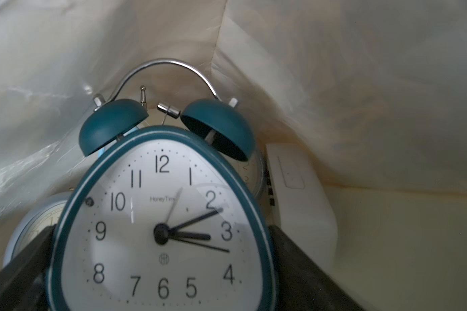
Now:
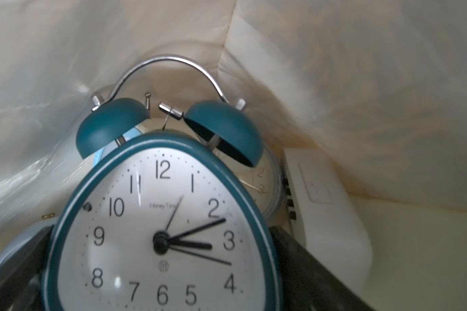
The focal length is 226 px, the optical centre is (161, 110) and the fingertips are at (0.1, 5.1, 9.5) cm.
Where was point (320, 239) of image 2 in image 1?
[293, 219]
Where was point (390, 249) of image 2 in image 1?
[355, 227]
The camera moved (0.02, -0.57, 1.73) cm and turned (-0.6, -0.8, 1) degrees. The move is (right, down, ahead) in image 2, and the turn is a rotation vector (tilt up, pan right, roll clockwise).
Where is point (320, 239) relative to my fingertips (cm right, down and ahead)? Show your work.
Match in image 1: (293, 219)
Lens distortion: small
With the camera's turn undone = (293, 219) rotated by (0.6, 0.8, -1) degrees = (298, 215)
Parallax in y = 215 - 239 = -24 px
Pixels from centre = 215 - 110 = 105 px
Depth = (focal length * move down - pixels from centre * move ahead) / parallax = (226 * (-0.57) - 105 * 1.73) / (-24) = (-128.82 - 181.65) / (-24) = -310.47 / (-24) = 12.9 cm
Right of the camera ≈ 9.1 cm
Down from the camera ≈ 6.8 cm
Offset = (right, down, depth) - fingertips = (9.1, 6.8, 12.9) - (0.1, 5.1, 9.5) = (9.0, 1.7, 3.4) cm
Would closing now pinch that exact spot? no
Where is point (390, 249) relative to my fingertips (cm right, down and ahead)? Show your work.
Match in image 1: (355, 227)
Lens distortion: small
With the camera's turn undone = (355, 227) rotated by (0.6, 0.8, -1) degrees = (362, 222)
Parallax in x = 362 - 390 = -28 px
Pixels from centre = 362 - 161 = 201 px
Depth = (focal length * move right - pixels from centre * move ahead) / parallax = (226 * 0.02 - 201 * 1.73) / (-28) = (4.52 - 347.73) / (-28) = -343.21 / (-28) = 12.3 cm
Right of the camera ≈ 12.4 cm
Down from the camera ≈ 7.1 cm
Offset = (right, down, depth) - fingertips = (12.4, 7.1, 12.3) - (0.1, 5.1, 9.5) = (12.3, 2.0, 2.8) cm
Would closing now pinch that exact spot? no
